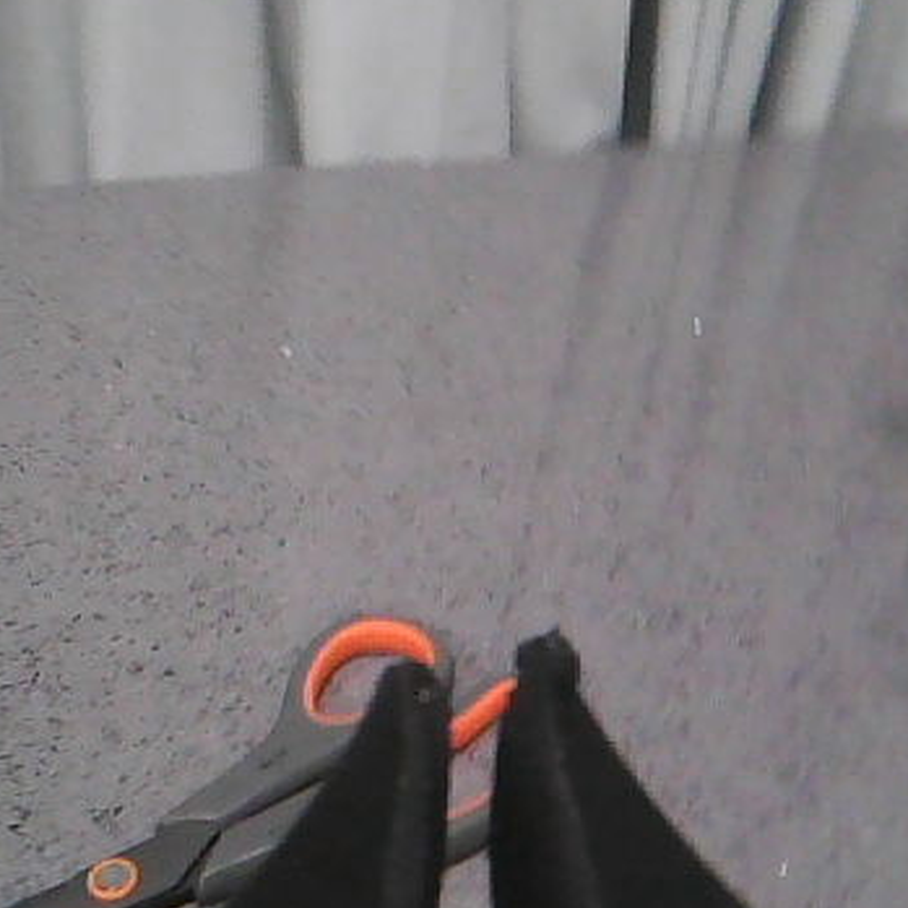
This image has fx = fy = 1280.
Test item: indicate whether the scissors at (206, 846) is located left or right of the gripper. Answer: left
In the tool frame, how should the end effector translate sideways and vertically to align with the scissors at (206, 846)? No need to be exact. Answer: left: 6 centimeters, down: 13 centimeters
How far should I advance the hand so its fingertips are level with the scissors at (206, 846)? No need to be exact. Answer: 14 centimeters
